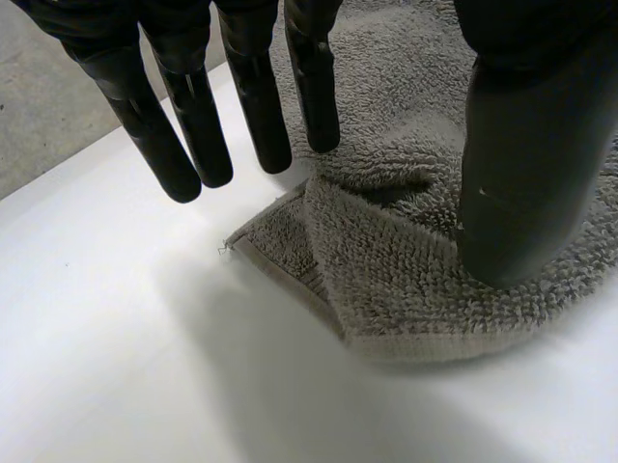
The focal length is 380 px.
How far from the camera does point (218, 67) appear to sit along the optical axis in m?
0.661

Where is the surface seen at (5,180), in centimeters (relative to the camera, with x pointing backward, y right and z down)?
(-54.8, -44.5, -7.9)

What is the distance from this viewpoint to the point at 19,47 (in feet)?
1.692

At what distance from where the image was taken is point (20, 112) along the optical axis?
1.760 feet

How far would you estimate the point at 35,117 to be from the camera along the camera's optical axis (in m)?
0.548

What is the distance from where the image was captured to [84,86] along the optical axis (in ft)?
1.881

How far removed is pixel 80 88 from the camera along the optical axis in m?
0.571

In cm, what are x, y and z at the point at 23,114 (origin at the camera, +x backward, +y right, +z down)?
(-53.8, -41.0, -17.3)

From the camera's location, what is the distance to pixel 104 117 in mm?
602

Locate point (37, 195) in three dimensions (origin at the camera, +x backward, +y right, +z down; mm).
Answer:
(-487, -353, -51)

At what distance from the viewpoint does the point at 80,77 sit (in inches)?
22.30

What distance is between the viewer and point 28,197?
0.495 meters
